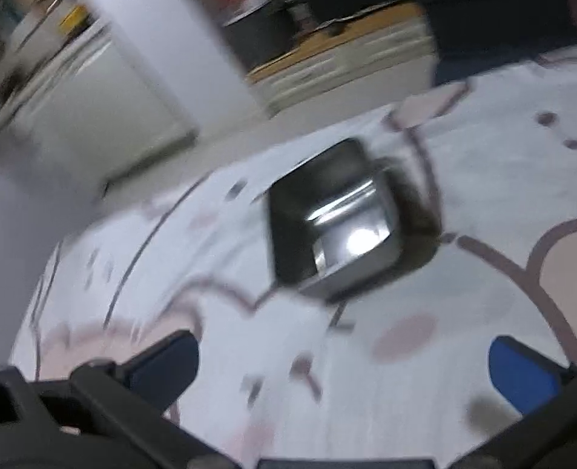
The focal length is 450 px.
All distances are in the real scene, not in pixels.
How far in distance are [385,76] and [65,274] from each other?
1653 millimetres

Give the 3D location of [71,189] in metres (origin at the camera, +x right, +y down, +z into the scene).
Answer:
(-0.628, -0.127, 1.186)

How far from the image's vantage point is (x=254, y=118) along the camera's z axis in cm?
228.6

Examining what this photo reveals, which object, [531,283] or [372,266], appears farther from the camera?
[372,266]

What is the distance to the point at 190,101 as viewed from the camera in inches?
88.47

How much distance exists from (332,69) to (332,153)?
1.761 m

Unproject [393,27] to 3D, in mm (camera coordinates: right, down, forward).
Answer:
(439, -911, 1793)

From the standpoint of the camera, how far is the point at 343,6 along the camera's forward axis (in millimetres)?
1838

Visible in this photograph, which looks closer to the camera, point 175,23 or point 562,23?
point 562,23

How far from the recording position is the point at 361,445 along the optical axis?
0.893ft

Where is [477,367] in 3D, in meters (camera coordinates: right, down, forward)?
(0.118, 0.085, 0.260)

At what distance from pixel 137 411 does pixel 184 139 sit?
257.3cm

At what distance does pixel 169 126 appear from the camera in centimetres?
243.1

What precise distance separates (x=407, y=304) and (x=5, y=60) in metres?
3.424

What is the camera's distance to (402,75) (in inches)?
72.67

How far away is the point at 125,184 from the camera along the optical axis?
2.826 metres

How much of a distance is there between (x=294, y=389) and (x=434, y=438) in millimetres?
116

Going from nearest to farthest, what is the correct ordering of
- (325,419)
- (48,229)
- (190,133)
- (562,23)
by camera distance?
(325,419) → (562,23) → (48,229) → (190,133)

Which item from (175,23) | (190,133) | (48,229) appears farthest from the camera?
(190,133)

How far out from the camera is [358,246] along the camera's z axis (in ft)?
1.241

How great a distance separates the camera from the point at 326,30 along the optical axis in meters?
1.917

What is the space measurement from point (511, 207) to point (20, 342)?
75.1 cm

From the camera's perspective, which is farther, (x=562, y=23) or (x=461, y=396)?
(x=562, y=23)
